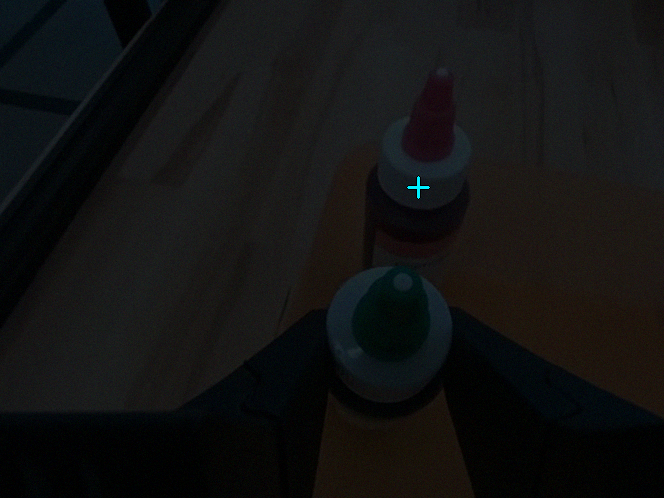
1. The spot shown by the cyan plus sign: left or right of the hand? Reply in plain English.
The spot shown by the cyan plus sign? right.
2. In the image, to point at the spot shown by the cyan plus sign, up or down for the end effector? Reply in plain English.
Up in the wrist-cam view.
